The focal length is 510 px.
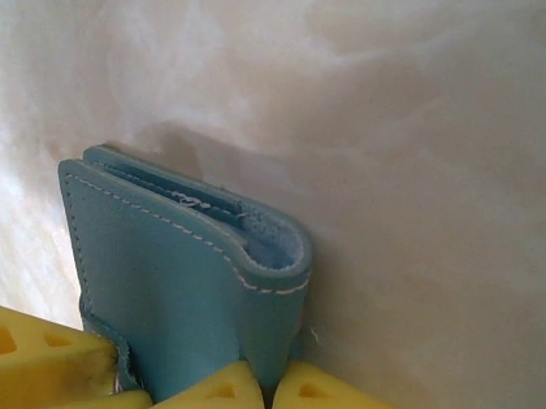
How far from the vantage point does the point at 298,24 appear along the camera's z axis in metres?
0.077

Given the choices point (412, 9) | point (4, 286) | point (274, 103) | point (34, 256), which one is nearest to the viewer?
point (412, 9)

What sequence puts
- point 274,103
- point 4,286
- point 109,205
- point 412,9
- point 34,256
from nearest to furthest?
1. point 412,9
2. point 274,103
3. point 109,205
4. point 34,256
5. point 4,286

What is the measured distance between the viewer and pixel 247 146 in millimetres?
93

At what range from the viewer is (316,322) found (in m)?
0.096

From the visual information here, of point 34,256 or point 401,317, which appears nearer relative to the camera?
point 401,317

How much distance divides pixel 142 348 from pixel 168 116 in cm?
5.2

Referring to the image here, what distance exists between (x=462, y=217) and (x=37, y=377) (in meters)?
0.095

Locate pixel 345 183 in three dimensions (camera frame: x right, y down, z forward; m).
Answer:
(0.011, -0.003, 0.081)

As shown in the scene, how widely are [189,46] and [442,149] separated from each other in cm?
5.2

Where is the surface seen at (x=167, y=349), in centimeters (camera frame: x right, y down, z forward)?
(-2.2, 3.0, 10.7)

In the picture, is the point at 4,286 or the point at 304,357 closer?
the point at 304,357

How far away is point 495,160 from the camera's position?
63mm

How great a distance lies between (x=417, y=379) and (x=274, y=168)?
43 millimetres

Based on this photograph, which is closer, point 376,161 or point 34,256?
point 376,161

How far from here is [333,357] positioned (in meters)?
0.096

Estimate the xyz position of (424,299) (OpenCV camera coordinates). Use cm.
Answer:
(2.3, 1.4, 7.7)

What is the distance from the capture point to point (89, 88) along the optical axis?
127 mm

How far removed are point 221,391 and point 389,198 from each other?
40 millimetres

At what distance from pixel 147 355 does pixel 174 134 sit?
50 millimetres

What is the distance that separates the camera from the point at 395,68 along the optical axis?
0.224ft

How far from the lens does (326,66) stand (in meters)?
0.076

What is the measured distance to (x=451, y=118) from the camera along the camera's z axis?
0.214ft
